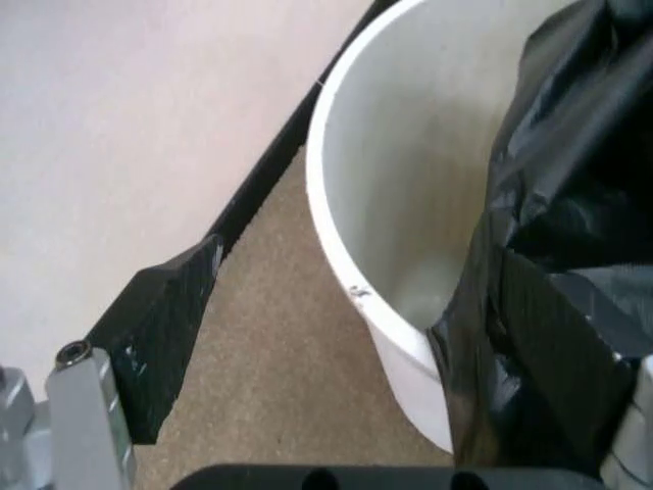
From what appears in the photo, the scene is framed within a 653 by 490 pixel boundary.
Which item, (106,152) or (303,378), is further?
(303,378)

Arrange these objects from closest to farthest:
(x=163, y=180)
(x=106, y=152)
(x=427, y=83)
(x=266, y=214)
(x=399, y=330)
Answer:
1. (x=399, y=330)
2. (x=427, y=83)
3. (x=106, y=152)
4. (x=163, y=180)
5. (x=266, y=214)

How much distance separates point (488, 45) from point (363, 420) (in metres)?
0.325

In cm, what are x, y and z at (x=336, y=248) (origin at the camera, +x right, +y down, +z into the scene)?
(0.6, 0.0, 18.2)

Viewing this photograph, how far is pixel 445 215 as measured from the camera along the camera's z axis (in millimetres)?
427

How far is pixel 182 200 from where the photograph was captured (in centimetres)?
46.5

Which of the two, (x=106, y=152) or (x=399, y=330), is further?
(x=106, y=152)

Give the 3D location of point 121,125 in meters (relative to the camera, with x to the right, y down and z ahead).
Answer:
(-0.232, -0.105, 0.372)

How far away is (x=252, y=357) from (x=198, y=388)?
3.31 inches

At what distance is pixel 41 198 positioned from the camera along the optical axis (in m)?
0.332

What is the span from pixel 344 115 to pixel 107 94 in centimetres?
27.3

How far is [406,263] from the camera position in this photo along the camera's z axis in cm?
45.3

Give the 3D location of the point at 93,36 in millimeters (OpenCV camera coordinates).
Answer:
(-233, -159, 327)

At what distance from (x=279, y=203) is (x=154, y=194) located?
20.7cm

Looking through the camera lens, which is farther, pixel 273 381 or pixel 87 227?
pixel 273 381

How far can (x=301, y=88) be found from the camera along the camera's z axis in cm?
59.1

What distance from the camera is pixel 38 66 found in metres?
0.301

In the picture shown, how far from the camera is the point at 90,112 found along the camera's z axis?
13.56 inches

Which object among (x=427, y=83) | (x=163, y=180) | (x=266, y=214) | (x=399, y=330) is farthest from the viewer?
(x=266, y=214)

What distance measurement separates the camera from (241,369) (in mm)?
467

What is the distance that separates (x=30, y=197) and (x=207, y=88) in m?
0.219

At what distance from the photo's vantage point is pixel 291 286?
1.661 feet

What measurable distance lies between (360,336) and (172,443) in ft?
0.907
